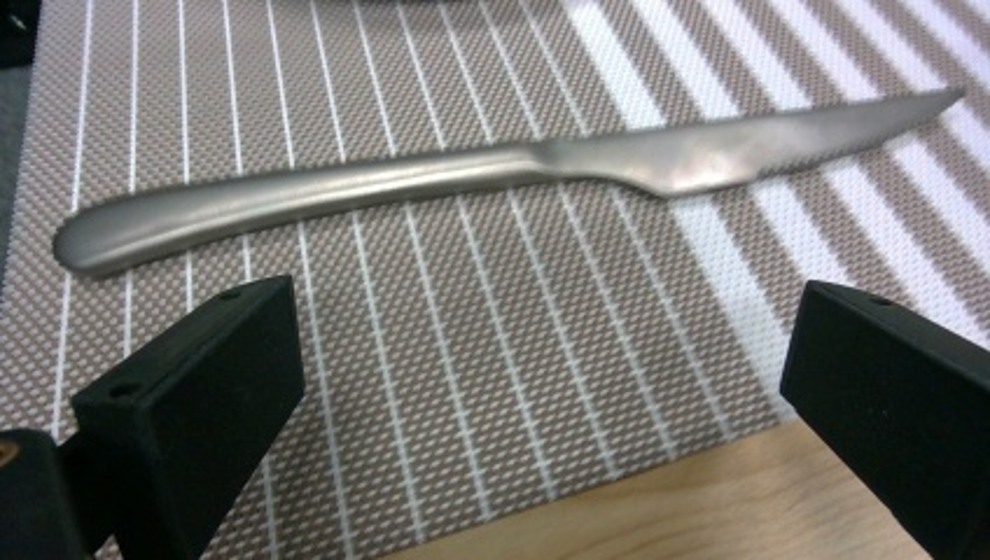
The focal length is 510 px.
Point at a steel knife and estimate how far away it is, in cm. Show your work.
Pixel: (503, 176)
Edges: (55, 242), (934, 120)
Size in the image = sqrt((934 - 55)**2 + (242 - 120)**2) = 887 px
True size ~ 22.7 cm
Distance from the camera = focal length * true size / size in the image = 510 * 22.7 / 887 = 13.1 cm
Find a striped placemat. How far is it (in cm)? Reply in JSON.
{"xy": [468, 351], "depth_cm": 10.8}
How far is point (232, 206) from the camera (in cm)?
11.5
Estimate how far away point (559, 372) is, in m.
0.106
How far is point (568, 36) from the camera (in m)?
0.153
